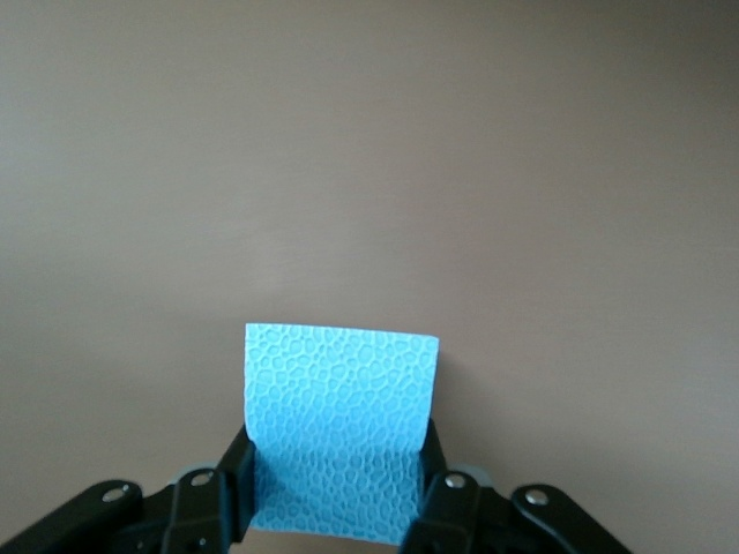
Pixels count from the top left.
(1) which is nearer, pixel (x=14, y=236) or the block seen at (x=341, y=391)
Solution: block seen at (x=341, y=391)
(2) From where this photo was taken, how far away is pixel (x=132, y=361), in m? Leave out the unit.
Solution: 0.224
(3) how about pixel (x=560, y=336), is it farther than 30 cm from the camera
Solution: nope
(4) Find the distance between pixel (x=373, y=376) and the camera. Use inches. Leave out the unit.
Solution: 5.2
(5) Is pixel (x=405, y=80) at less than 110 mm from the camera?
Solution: nope
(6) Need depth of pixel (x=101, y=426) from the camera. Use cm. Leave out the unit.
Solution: 21.8
